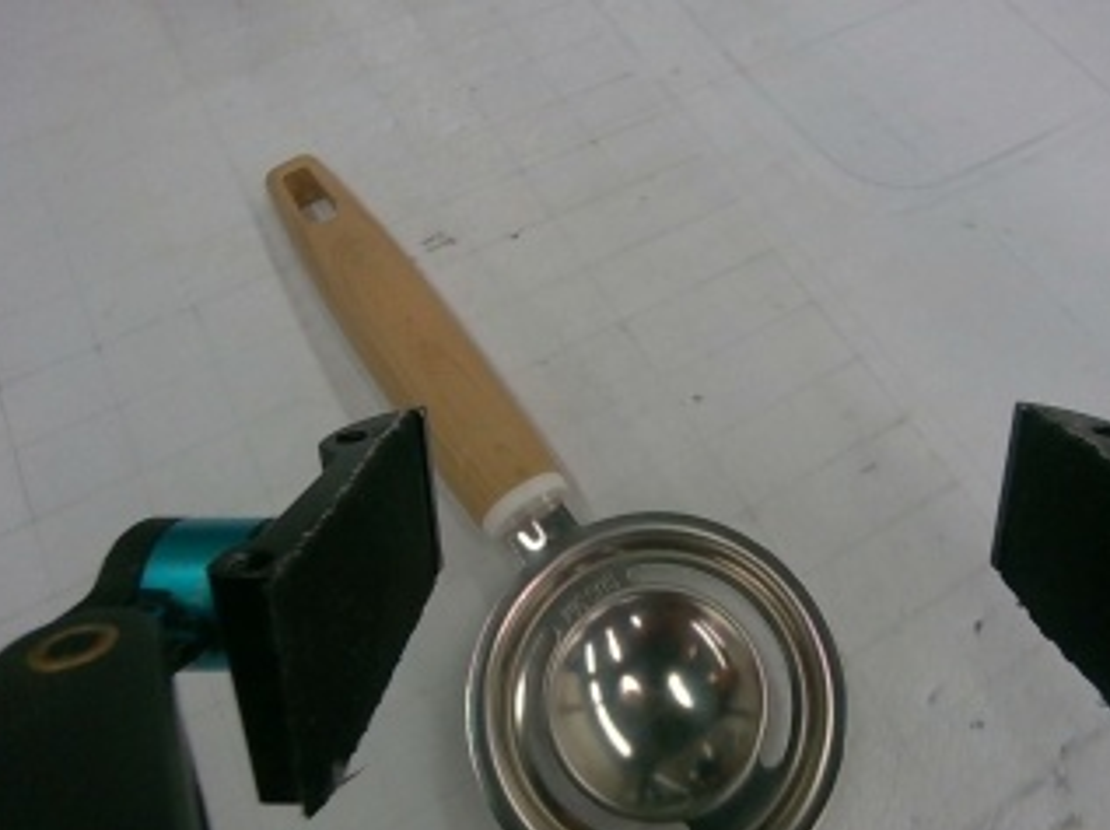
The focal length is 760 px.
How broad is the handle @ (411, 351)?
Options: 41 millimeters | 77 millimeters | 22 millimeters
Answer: 22 millimeters
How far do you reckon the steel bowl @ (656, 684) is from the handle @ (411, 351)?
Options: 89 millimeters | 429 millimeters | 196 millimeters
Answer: 89 millimeters
